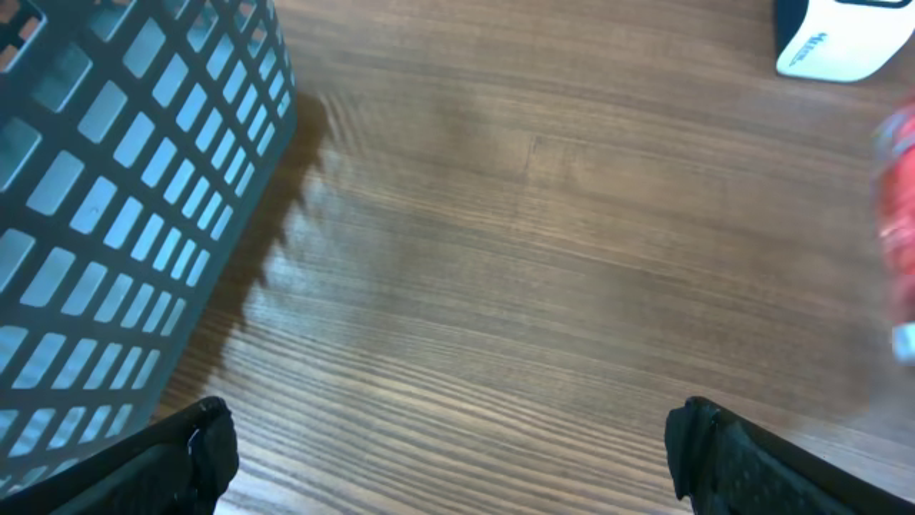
### Where do I need to move, side to side and up and down, to be pointing at the basket near [130, 188]? No need to be exact.
left by 164 millimeters; up by 3 millimeters

### In the direction the gripper is pointing, how far off is the basket near [130, 188]? No need to be exact.
151 millimeters

